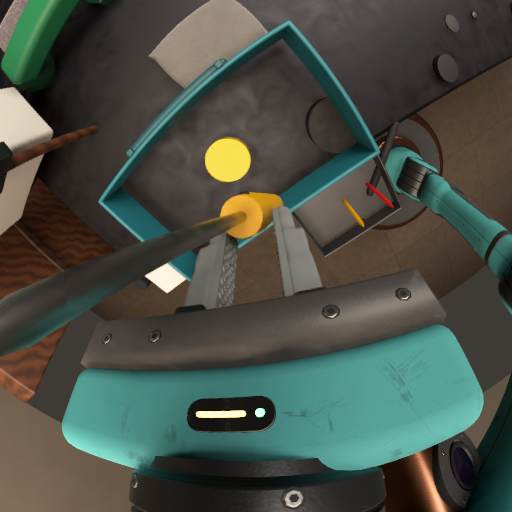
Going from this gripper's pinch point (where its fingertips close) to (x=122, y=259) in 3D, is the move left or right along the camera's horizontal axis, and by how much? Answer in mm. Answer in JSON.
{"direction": "left", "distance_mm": 19}

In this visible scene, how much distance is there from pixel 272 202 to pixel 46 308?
154 millimetres

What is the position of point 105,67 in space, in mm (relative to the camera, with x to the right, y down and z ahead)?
(-349, -437, 364)

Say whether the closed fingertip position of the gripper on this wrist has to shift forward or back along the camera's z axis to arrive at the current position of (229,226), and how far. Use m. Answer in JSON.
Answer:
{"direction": "back", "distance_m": 0.062}

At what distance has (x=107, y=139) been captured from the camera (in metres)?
0.473

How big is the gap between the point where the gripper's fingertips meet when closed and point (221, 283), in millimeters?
59

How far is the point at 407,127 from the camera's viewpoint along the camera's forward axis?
2.518ft

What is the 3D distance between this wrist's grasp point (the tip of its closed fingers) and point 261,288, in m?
1.742

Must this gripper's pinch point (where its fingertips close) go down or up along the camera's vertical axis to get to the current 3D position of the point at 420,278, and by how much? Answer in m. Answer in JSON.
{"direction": "down", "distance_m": 0.025}

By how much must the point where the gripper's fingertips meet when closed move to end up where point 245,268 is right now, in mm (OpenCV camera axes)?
(-75, 109, 1600)

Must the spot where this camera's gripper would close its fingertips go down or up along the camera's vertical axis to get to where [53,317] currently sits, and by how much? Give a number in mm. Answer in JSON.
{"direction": "down", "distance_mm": 25}

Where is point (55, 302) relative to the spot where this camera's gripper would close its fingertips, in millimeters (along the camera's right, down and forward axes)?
(-21, 24, -132)

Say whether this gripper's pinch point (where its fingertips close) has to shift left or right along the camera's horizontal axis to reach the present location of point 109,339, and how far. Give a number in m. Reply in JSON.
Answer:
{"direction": "left", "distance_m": 0.047}

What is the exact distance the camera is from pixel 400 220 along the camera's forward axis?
1.028 m

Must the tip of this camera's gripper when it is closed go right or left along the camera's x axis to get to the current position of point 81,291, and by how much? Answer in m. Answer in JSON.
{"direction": "left", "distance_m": 0.020}

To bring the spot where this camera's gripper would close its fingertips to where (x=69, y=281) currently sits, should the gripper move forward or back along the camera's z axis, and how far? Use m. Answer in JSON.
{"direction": "back", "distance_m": 0.129}

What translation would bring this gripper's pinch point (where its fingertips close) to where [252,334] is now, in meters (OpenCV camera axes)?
(0.000, 0.038, -0.093)

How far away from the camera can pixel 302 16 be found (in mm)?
325
